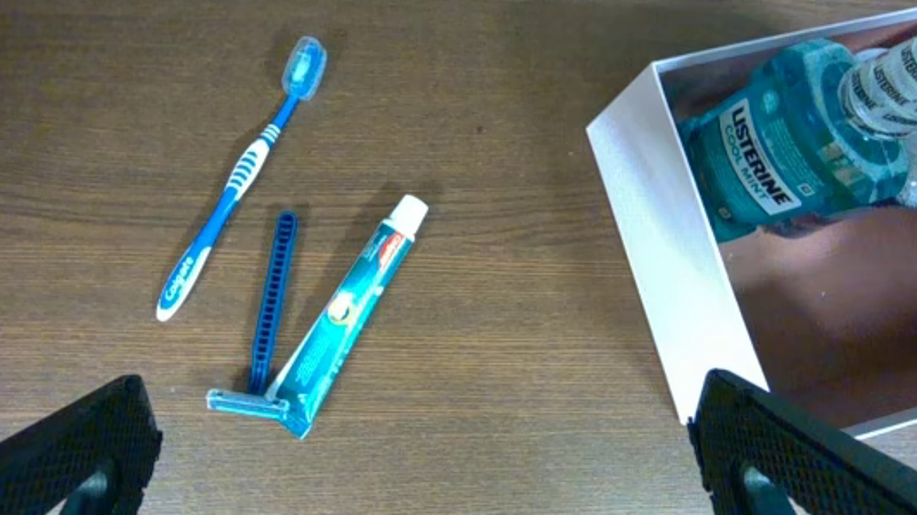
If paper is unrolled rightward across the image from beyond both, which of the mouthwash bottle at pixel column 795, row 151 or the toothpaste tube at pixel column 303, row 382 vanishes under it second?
the mouthwash bottle
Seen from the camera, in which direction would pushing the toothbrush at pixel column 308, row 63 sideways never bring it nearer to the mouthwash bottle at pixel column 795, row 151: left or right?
left
